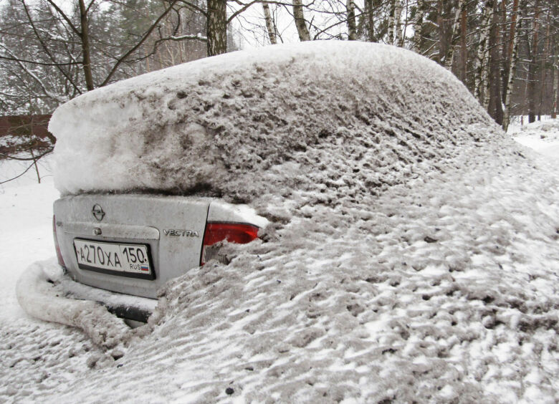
<question>Give me the longest visible dimension of the vectra badge at [181, 233]. Measure in m.</question>
<answer>It comes to about 0.21 m.</answer>
<question>Work out how long the license plate at [115, 258] is. Measure in m.</question>
<answer>I'd say 0.51 m.</answer>
